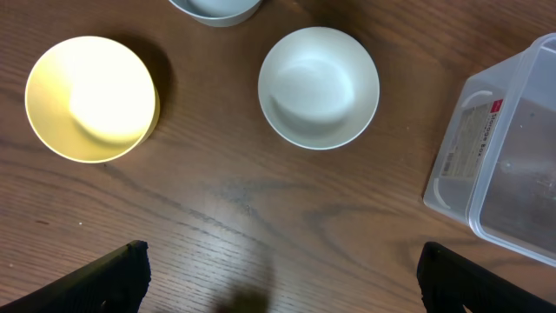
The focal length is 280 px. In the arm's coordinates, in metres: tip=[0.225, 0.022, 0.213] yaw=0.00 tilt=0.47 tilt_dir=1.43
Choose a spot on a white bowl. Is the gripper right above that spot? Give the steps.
White bowl: at (319, 90)
Where the gripper would land: (264, 189)
Offset right in the image ≈ 0.061 m
Offset up in the image ≈ 0.112 m
Image right, in the arm's axes = (cos(yaw), sin(yaw)) = (cos(0.00), sin(0.00)) = (1.000, 0.000)
Image up, in the arm's axes = (-sin(yaw), cos(yaw)) = (0.000, 1.000)
Move = offset right × image right + offset up × image up = 0.061 × (1.000, 0.000) + 0.112 × (0.000, 1.000) = (0.061, 0.112) m
New position = tip + move = (0.225, 0.022) + (0.061, 0.112) = (0.286, 0.134) m
Distance to move = √(0.061² + 0.112²) = 0.128 m
Lined up (within 0.02 m)? 0.128 ≥ 0.02, so no
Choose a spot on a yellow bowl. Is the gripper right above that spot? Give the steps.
Yellow bowl: at (91, 96)
Where the gripper would land: (264, 189)
Offset right in the image ≈ -0.189 m
Offset up in the image ≈ 0.099 m
Image right, in the arm's axes = (cos(yaw), sin(yaw)) = (cos(0.00), sin(0.00)) = (1.000, 0.000)
Image up, in the arm's axes = (-sin(yaw), cos(yaw)) = (0.000, 1.000)
Move = offset right × image right + offset up × image up = -0.189 × (1.000, 0.000) + 0.099 × (0.000, 1.000) = (-0.189, 0.099) m
New position = tip + move = (0.225, 0.022) + (-0.189, 0.099) = (0.036, 0.121) m
Distance to move = √((-0.189)² + 0.099²) = 0.213 m
Lined up (within 0.02 m)? 0.213 ≥ 0.02, so no
